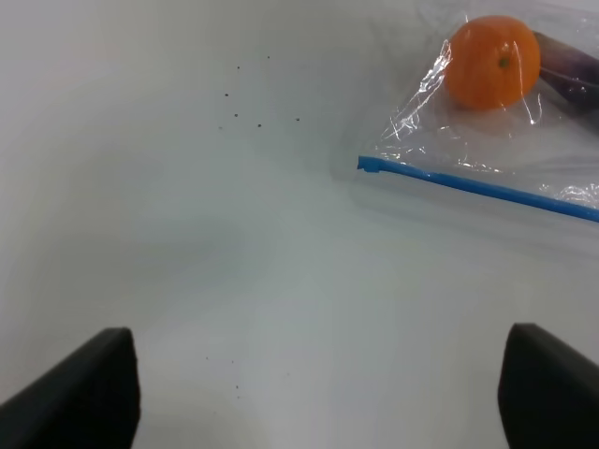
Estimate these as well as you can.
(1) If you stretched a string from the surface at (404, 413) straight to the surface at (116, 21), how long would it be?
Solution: 43 centimeters
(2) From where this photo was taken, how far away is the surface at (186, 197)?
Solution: 43 centimeters
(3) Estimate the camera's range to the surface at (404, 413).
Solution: 33 centimeters
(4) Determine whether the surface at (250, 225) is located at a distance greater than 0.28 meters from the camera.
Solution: yes
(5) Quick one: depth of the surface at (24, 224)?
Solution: 42 centimeters
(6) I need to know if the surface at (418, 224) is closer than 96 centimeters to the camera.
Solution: yes
